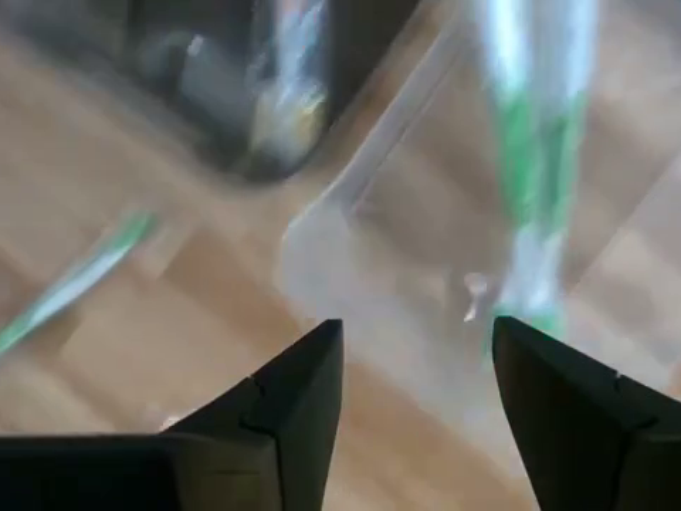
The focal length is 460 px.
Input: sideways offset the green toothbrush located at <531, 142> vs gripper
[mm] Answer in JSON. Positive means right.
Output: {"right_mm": 65}
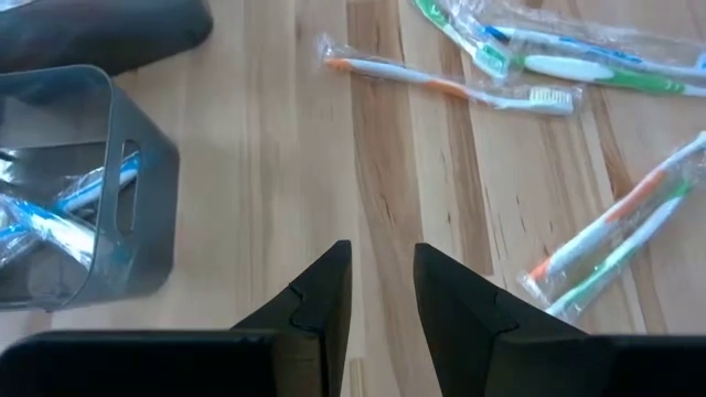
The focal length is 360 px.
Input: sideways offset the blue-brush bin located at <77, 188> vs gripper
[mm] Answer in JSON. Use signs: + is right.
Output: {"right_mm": -217}
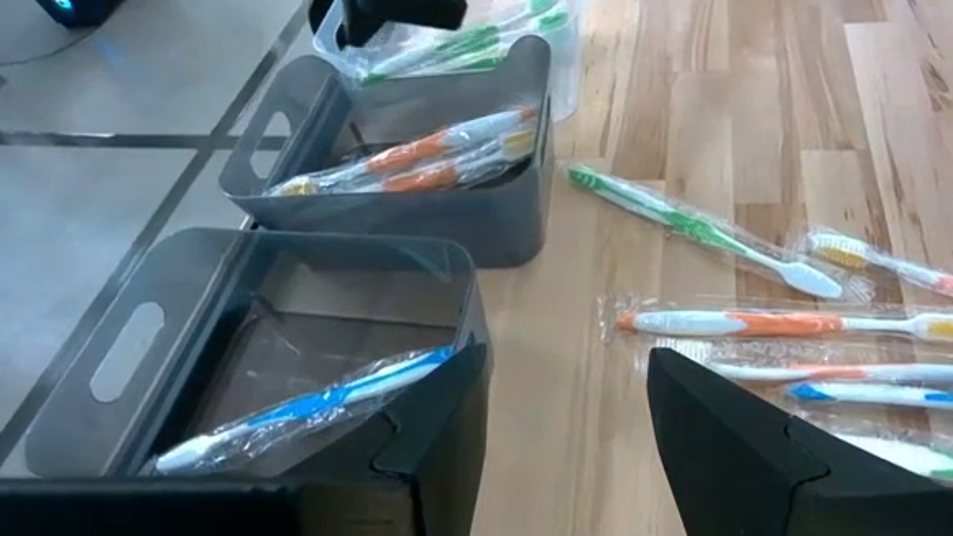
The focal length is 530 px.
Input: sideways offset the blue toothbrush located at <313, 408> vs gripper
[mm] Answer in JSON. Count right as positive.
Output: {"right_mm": -135}
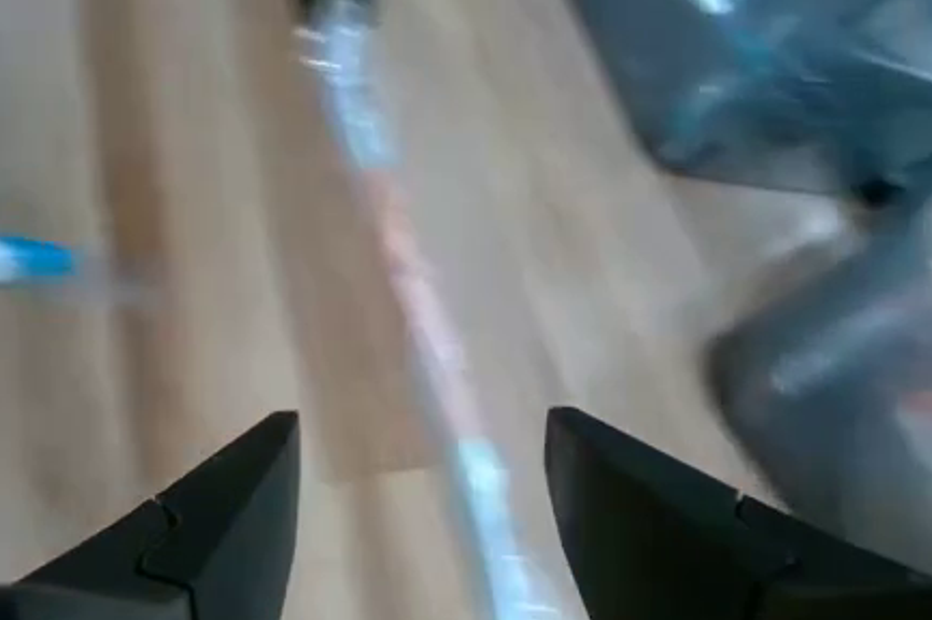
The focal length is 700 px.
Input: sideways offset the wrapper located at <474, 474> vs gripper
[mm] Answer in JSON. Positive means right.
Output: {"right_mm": 18}
